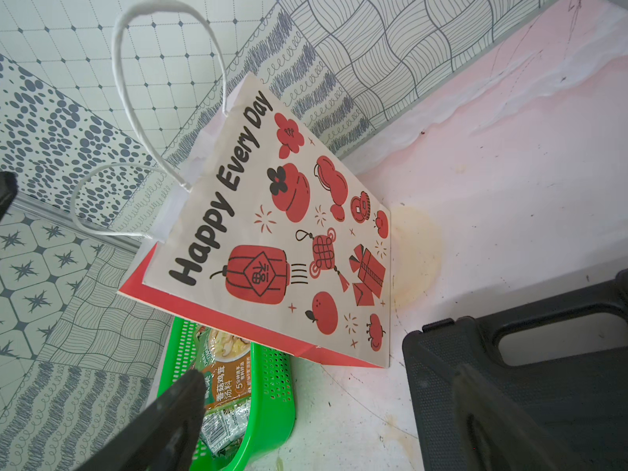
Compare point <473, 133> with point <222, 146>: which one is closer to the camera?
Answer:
point <222, 146>
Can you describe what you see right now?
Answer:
I see a decorated paper bag with white handles on a pale, worn surface, with a green basket holding a food packet and a black plastic case nearby, against a patterned blue-and-white backdrop.
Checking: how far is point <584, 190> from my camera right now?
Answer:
24.5 centimeters
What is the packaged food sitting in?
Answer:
The packaged food is in the green basket.
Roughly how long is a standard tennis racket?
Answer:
About 69 centimetres (27 inches).
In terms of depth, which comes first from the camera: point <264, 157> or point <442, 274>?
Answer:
point <264, 157>
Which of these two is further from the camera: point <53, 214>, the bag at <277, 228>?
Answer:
point <53, 214>
